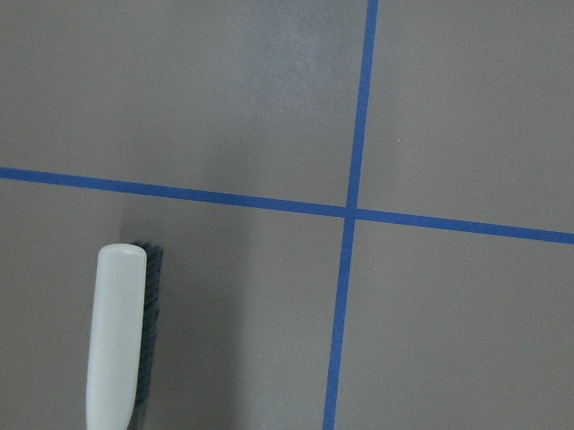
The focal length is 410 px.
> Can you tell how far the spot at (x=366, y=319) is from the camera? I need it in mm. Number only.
371
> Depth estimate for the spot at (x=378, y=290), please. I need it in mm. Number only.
373
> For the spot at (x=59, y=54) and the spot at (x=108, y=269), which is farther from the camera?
spot at (x=59, y=54)
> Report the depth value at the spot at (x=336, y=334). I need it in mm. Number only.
370
